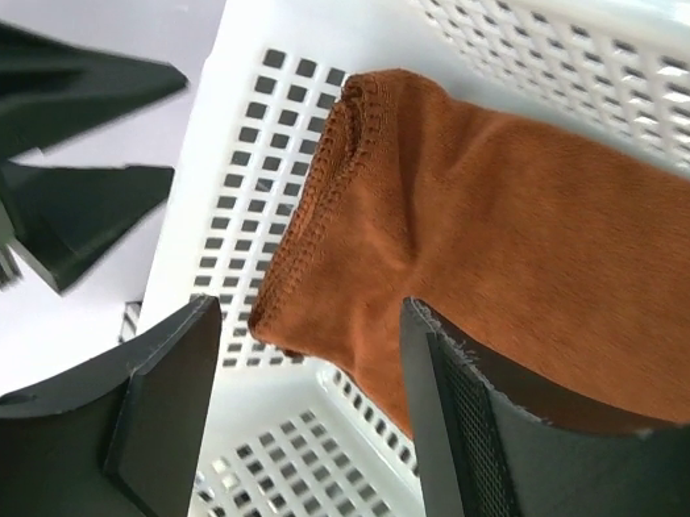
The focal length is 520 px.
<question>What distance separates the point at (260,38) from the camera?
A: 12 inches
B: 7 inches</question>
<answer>B</answer>
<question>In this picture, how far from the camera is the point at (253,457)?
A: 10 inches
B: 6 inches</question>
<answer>A</answer>
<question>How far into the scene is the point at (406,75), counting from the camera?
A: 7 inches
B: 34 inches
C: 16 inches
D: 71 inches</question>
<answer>A</answer>
